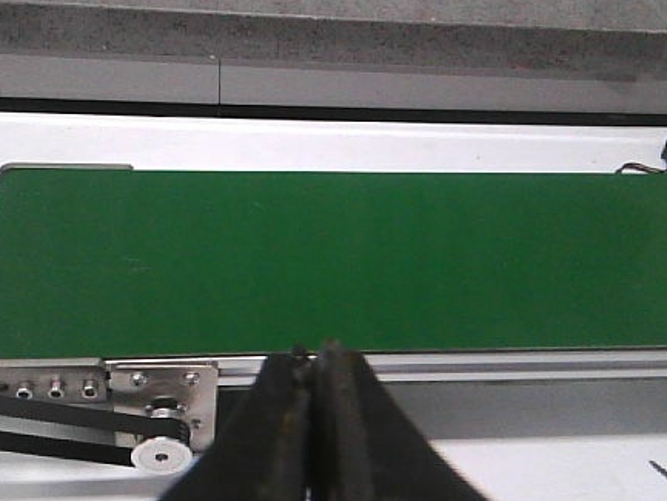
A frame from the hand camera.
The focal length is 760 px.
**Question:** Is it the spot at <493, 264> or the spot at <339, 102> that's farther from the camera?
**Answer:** the spot at <339, 102>

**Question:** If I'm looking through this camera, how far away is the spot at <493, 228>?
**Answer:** 45.4 cm

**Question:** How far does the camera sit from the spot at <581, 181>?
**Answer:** 50.3 cm

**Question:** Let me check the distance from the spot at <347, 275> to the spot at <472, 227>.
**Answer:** 9.0 cm

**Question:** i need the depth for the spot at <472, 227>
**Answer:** 45.4 cm

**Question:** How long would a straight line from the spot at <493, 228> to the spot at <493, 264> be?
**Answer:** 3.2 cm

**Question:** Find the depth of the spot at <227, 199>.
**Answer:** 45.1 cm

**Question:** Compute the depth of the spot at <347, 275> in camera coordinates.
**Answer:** 41.2 cm

